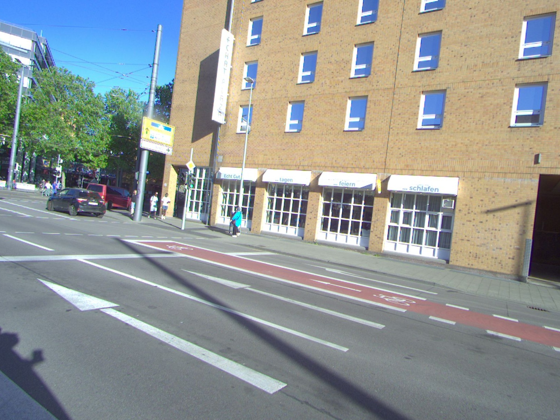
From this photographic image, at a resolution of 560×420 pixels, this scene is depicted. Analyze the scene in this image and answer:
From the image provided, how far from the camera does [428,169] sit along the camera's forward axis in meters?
15.9

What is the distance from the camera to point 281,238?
20354 mm

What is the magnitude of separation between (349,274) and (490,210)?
7.70m

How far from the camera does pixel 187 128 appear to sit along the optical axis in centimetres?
2590

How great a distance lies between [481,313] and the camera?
24.7ft

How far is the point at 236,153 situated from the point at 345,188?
26.7 feet

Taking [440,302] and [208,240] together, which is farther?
[208,240]

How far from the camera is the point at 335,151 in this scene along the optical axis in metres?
18.8

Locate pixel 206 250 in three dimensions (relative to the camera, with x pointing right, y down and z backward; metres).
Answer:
(-2.61, 1.41, -12.53)

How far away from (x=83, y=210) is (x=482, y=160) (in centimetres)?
2045

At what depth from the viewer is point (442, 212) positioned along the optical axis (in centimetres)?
1561

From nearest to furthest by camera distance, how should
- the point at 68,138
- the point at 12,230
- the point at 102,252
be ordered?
the point at 102,252, the point at 12,230, the point at 68,138

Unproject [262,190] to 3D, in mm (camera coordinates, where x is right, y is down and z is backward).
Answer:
(-1070, -1154, -21434)

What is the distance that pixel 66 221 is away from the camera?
17.0m

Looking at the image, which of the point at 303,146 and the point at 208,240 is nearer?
the point at 208,240

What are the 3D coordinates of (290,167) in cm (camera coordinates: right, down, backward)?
(64, -239, -2037)

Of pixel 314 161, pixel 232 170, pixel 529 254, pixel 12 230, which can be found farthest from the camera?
pixel 232 170

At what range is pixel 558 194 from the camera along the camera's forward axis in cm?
1826

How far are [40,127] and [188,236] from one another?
49850 mm

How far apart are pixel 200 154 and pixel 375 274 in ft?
55.5

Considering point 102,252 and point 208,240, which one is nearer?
point 102,252

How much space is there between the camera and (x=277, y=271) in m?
9.88

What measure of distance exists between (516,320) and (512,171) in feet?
29.6
